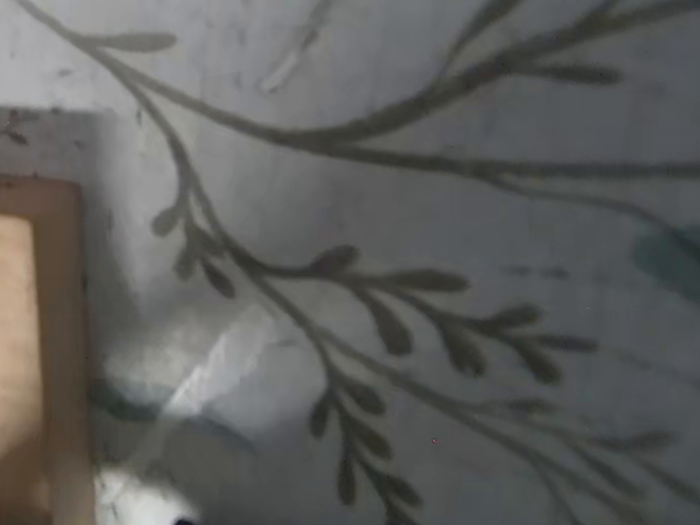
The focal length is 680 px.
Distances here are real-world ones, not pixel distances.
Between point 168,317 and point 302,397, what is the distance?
19 mm

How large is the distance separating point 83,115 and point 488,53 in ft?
0.150

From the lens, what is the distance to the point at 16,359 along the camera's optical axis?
8.0 centimetres

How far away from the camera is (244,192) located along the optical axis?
85 mm

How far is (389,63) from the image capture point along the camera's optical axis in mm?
79

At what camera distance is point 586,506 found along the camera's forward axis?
0.095m

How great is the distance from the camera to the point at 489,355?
0.090 m

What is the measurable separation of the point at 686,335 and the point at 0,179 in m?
0.077

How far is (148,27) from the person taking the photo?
0.256ft

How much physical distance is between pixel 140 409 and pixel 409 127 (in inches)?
2.02

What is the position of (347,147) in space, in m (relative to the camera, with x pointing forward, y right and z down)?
(0.082, -0.001, -0.012)

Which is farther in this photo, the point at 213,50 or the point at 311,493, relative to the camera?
the point at 311,493

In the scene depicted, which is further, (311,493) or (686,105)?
(311,493)

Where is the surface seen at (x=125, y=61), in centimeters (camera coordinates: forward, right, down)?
(8.0, -2.6, -2.3)

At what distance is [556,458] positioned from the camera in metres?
0.094

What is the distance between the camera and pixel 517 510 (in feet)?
0.317

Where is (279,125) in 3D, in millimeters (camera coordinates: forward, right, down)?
(82, -8, -15)

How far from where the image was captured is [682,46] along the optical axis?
77 mm
